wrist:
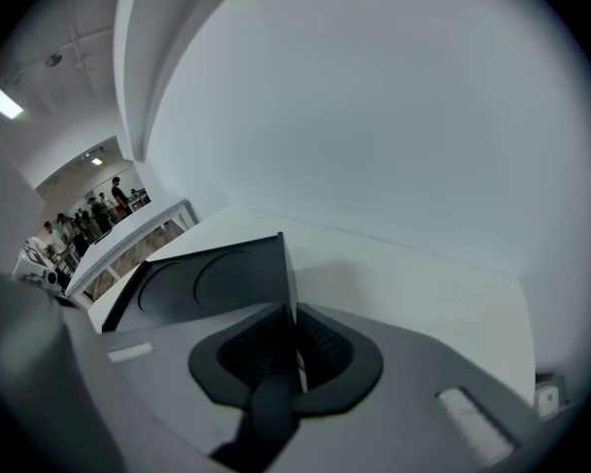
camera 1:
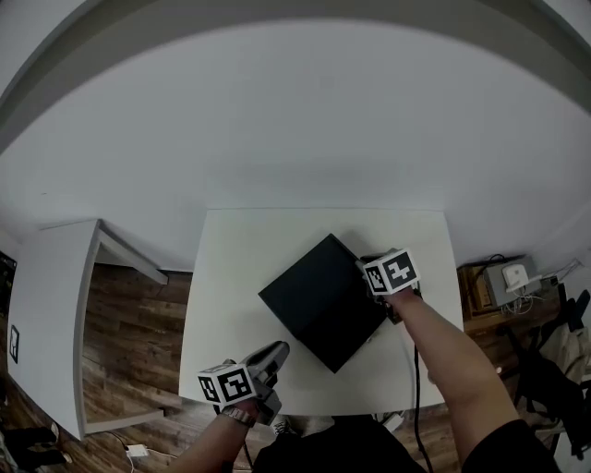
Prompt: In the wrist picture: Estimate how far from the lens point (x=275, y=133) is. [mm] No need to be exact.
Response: Around 227 millimetres.

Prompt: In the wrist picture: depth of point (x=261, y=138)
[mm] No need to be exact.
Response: Around 249 millimetres.

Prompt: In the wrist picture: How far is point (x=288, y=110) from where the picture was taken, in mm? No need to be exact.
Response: Around 189 millimetres.

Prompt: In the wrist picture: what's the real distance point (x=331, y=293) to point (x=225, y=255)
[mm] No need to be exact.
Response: Around 150 millimetres.

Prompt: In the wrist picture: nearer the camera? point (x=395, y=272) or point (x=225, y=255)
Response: Point (x=225, y=255).

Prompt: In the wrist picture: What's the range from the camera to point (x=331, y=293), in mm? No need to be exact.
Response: Around 201 millimetres.

